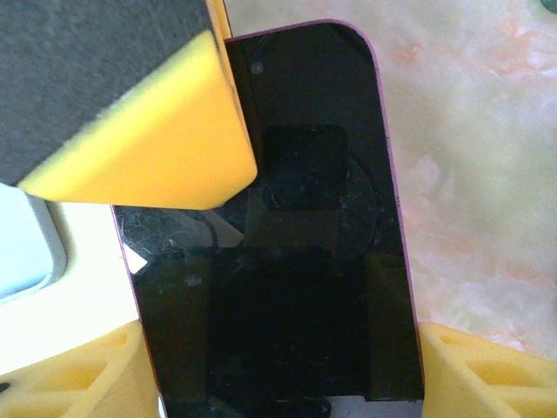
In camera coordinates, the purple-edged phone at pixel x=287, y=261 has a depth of 8 centimeters.
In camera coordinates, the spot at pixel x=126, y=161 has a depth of 5 centimeters.
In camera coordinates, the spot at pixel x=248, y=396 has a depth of 8 centimeters.
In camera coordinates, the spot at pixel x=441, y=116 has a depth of 16 centimeters.
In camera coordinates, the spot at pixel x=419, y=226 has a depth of 16 centimeters.
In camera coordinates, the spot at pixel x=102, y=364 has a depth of 7 centimeters.
